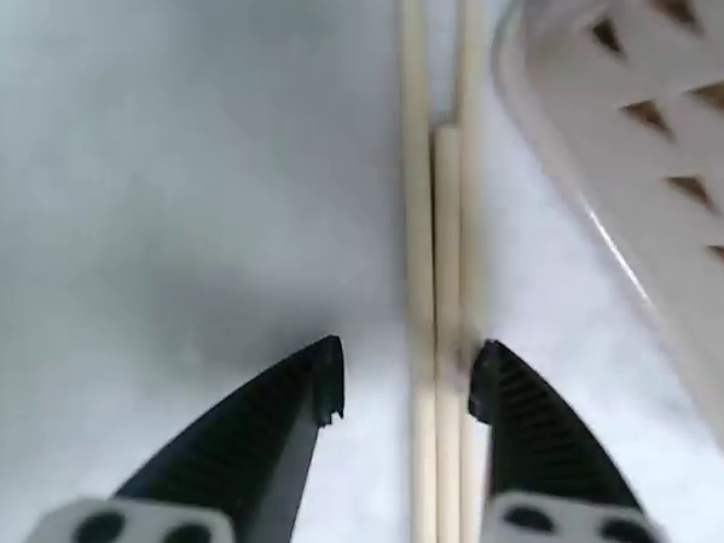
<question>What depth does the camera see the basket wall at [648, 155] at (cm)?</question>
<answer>It's 11.0 cm away.</answer>
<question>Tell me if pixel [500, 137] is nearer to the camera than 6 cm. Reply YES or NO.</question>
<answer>NO</answer>
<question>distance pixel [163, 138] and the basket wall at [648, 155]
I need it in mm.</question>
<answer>Around 100 mm.</answer>
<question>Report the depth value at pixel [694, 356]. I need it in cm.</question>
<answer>Somewhere near 14.2 cm.</answer>
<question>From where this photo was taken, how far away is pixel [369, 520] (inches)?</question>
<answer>About 5.3 in from the camera.</answer>
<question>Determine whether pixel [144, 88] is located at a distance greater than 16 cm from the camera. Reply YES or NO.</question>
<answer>NO</answer>
